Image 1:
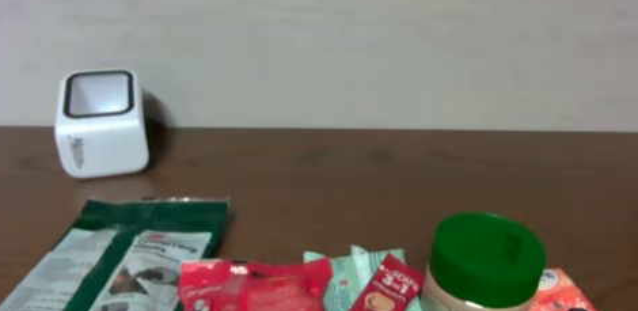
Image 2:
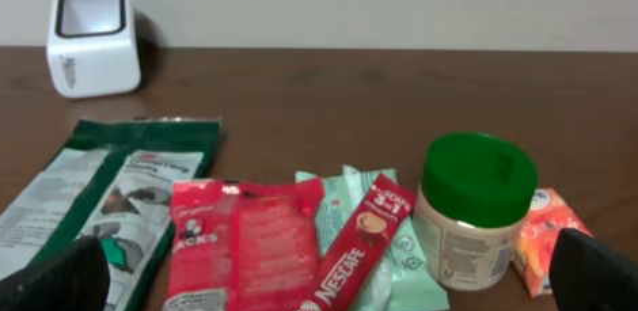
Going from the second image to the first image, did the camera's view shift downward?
no
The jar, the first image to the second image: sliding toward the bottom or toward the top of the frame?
toward the top
